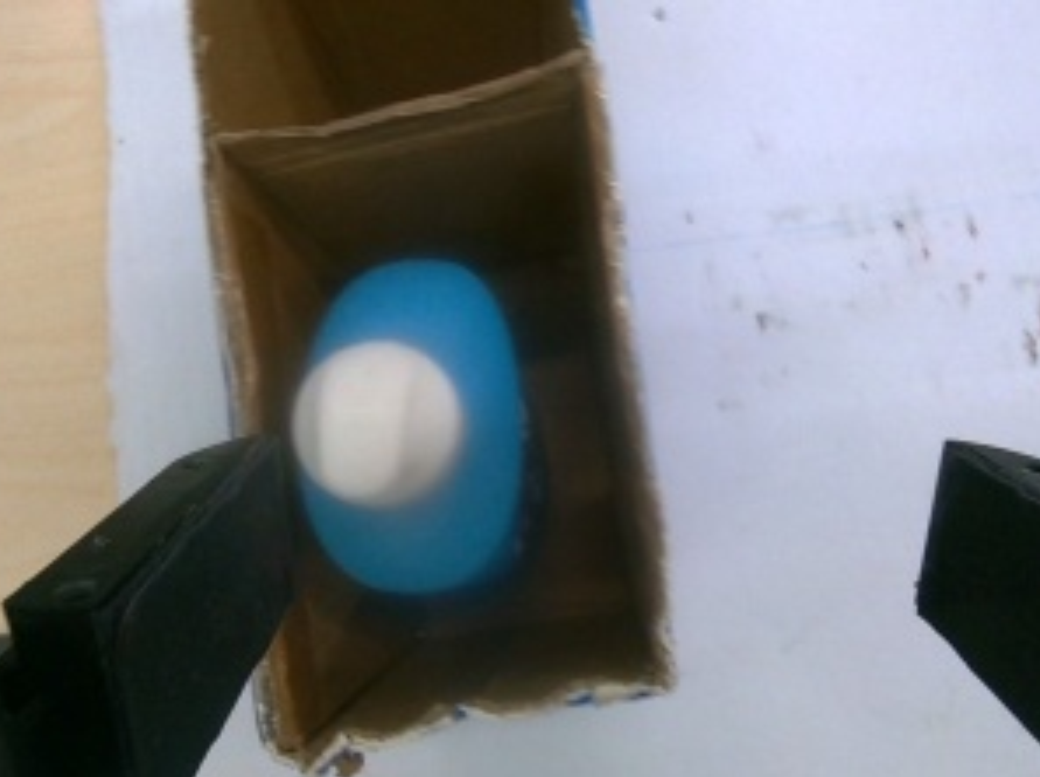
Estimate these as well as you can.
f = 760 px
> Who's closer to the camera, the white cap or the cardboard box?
the white cap
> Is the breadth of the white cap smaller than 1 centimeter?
nope
